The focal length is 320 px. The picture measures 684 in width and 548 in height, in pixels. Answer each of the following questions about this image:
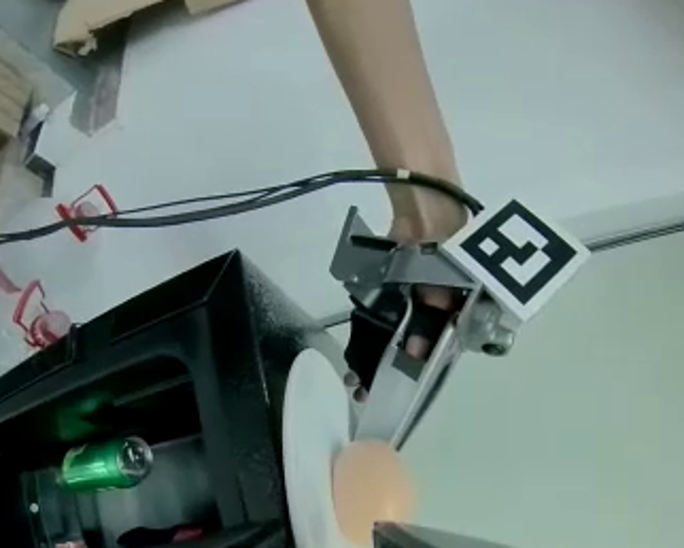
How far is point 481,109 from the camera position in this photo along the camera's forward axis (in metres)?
0.801

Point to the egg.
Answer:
(370, 485)

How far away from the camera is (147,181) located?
0.955m

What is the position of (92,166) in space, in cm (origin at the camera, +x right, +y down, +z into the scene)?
(-93.3, -46.3, 106.0)

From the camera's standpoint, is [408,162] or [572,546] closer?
[408,162]

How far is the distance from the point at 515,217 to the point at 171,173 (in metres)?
1.022

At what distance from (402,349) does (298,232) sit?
62.6 centimetres

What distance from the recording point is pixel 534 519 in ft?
1.884

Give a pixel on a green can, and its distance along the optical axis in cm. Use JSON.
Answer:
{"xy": [103, 464], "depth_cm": 27.0}

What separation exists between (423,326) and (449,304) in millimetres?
22

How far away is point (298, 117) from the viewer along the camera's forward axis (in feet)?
3.056

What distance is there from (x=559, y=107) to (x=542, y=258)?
2.835 ft

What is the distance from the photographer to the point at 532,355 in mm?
698

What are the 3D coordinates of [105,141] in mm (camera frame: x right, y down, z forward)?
(-908, -574, 1102)

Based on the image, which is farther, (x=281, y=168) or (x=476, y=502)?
(x=281, y=168)

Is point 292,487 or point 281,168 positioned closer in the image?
point 292,487

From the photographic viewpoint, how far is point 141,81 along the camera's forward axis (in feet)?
3.987

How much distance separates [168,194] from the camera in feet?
2.982

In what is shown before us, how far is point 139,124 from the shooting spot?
1088 millimetres
